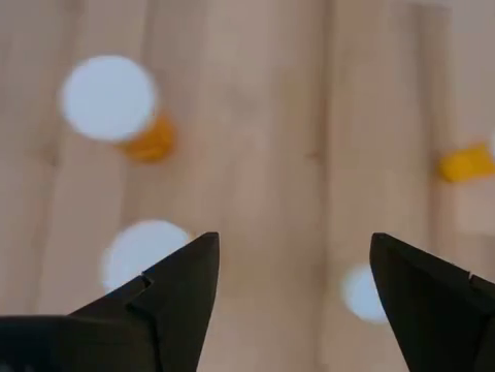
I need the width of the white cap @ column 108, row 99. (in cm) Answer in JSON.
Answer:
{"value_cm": 4.6}
